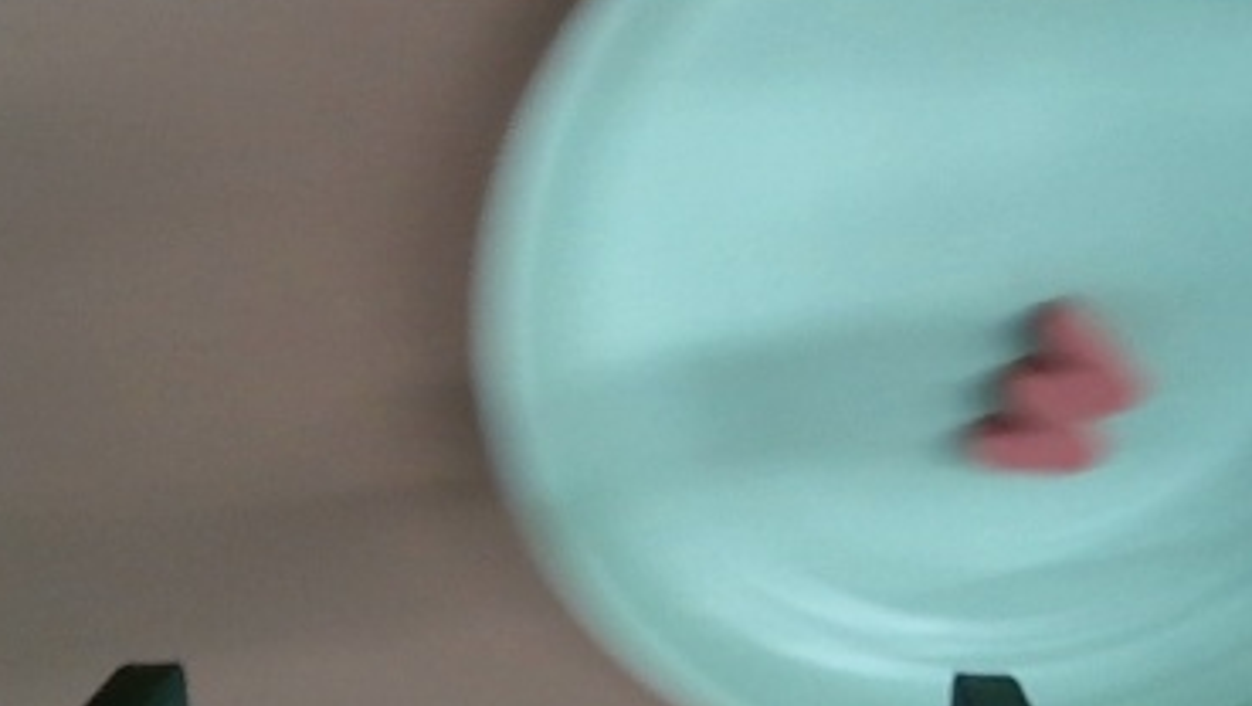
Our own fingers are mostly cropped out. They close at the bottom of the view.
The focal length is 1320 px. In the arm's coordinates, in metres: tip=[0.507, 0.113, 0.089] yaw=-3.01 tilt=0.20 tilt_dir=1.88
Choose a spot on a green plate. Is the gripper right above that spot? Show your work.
Green plate: pixel (1168, 25)
Spot straight below the gripper: (586, 418)
Offset right in the image ≈ 0.105 m
Offset up in the image ≈ 0.069 m
Image right, in the arm's axes = (cos(yaw), sin(yaw)) = (cos(-3.01), sin(-3.01)) = (-0.991, -0.131)
Image up, in the arm's axes = (-sin(yaw), cos(yaw)) = (0.131, -0.991)
Move = offset right × image right + offset up × image up = 0.105 × (-0.991, -0.131) + 0.069 × (0.131, -0.991) = (-0.095, -0.082) m
Goal = tip + move = (0.507, 0.113) + (-0.095, -0.082) = (0.412, 0.031) m
Length of the move = √((-0.095)² + (-0.082)²) = 0.125 m
Lined up (within 0.02 m)? 0.125 ≥ 0.02, so no
